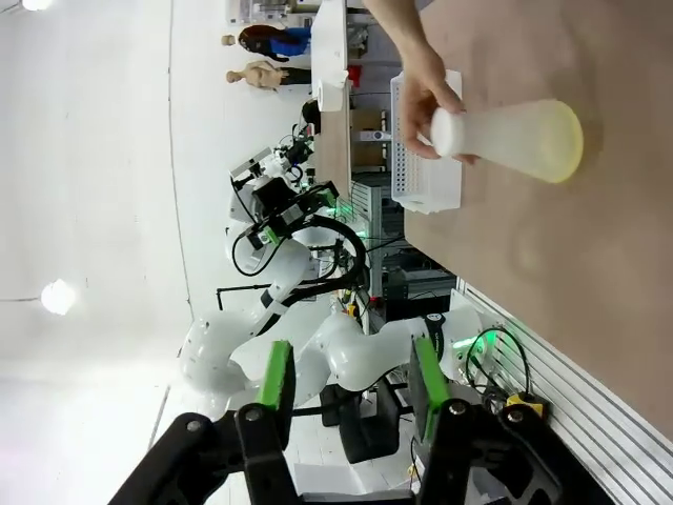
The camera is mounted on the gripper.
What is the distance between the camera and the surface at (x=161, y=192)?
Roughly 13.6 feet.
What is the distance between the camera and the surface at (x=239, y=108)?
Roughly 13.8 feet.
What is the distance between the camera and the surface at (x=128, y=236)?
Roughly 13.6 feet.
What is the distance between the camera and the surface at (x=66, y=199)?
Roughly 12.4 feet.
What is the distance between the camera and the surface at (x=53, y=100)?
Roughly 11.2 feet.
